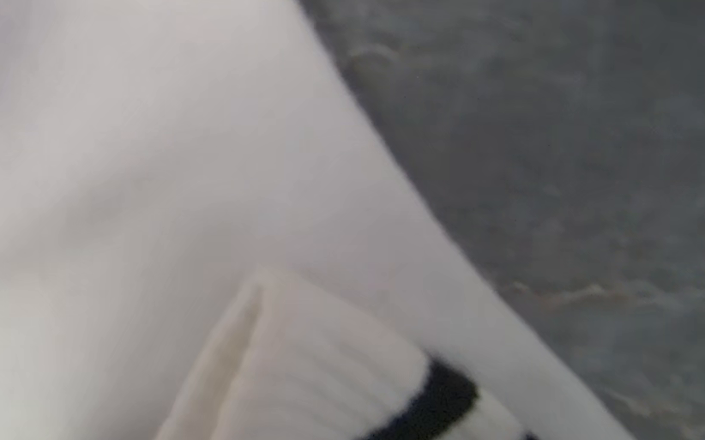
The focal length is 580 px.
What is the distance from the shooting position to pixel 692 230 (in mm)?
88

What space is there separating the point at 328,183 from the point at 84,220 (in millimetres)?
32

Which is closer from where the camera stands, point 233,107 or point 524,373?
point 233,107

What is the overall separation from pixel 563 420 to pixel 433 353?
0.022 m

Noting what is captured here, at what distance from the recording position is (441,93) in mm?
75

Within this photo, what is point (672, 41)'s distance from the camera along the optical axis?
0.078m

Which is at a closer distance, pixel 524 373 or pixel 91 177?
pixel 91 177

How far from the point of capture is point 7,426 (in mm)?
77

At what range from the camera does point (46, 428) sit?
0.078 metres

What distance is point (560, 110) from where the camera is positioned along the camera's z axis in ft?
0.257

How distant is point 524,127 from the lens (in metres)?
0.078

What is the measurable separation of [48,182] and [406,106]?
0.045 metres

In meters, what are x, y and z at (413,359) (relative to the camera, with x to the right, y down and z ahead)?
(0.007, 0.017, 0.082)

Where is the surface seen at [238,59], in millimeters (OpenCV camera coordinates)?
(-13, -17, 67)

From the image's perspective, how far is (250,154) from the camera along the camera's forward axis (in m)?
0.071

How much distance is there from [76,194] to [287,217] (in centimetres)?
2.7

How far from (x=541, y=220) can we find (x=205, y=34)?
0.048m

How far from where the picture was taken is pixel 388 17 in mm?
70

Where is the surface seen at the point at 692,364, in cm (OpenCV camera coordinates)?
(4.4, 1.9, 9.6)
